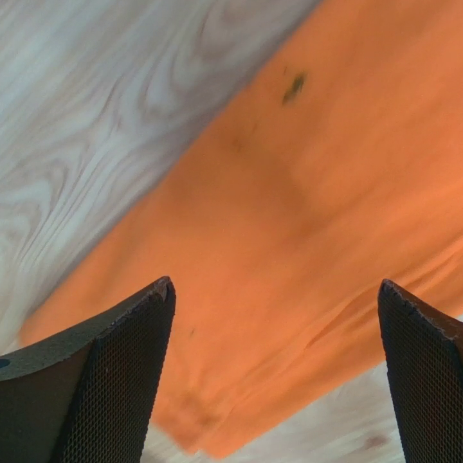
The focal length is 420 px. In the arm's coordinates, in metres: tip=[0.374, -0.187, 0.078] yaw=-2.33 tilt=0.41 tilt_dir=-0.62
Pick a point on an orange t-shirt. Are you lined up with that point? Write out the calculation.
Orange t-shirt: pixel (402, 164)
Going straight down, the gripper lands at: (283, 219)
Error right in the image ≈ 0.052 m
Error up in the image ≈ 0.029 m
Image right, in the arm's axes = (cos(yaw), sin(yaw)) = (cos(-2.33), sin(-2.33)) = (-0.688, -0.725)
Image up, in the arm's axes = (-sin(yaw), cos(yaw)) = (0.725, -0.688)
Move = error right * image right + error up * image up = 0.052 * (-0.688, -0.725) + 0.029 * (0.725, -0.688) = (-0.015, -0.058) m
New position = tip + move = (0.374, -0.187) + (-0.015, -0.058) = (0.359, -0.245) m
Distance to move = sqrt((-0.015)^2 + (-0.058)^2) = 0.060 m
Lined up (within 0.02 m)? 0.060 >= 0.02, so no
